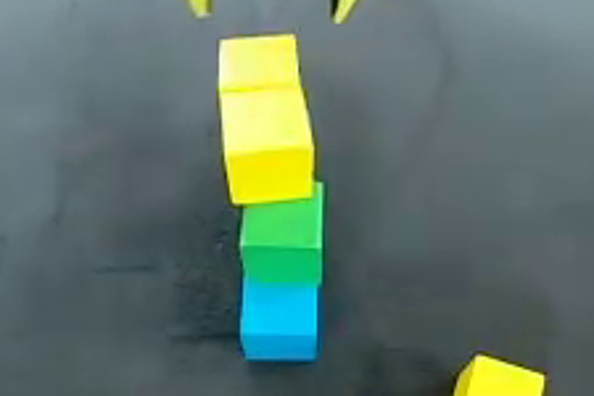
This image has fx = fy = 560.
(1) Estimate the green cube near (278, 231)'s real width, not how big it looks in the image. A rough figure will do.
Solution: 3 centimeters.
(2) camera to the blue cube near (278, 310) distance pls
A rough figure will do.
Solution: 22 centimeters.
